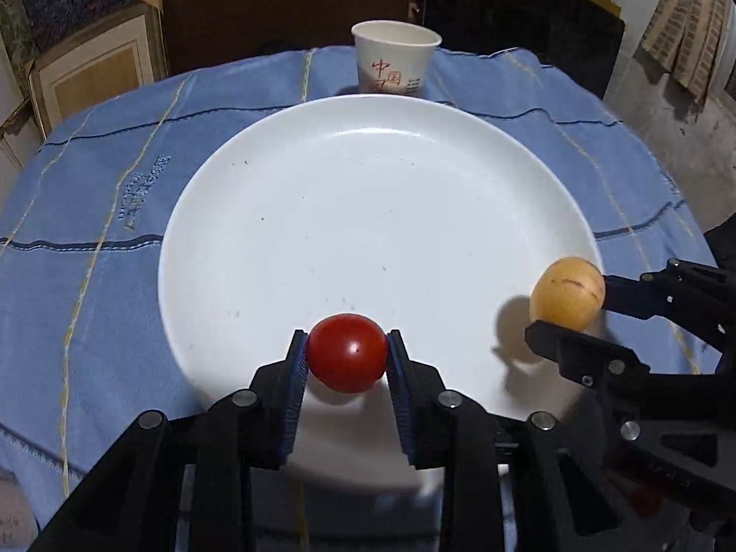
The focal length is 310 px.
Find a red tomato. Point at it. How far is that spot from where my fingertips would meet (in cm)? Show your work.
Where the fingertips would meet: at (345, 344), depth ≈ 13.1 cm
Red tomato: at (345, 351), depth ≈ 10.4 cm
Ahead = object depth - fingertip depth = 10.4 - 13.1 = -2.7 cm
Right of the fingertips ≈ 0.0 cm
Down from the fingertips ≈ -0.5 cm
Straight-line distance = √(ahead² + right² + down²) = √((-2.7)² + 0.0² + (-0.5)²) = 2.7 cm
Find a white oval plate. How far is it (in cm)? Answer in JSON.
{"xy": [405, 213], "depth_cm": 19.8}
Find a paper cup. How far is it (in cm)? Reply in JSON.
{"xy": [394, 52], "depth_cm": 19.4}
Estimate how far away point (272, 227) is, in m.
0.189
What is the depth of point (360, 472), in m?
0.100
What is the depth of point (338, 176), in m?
0.211
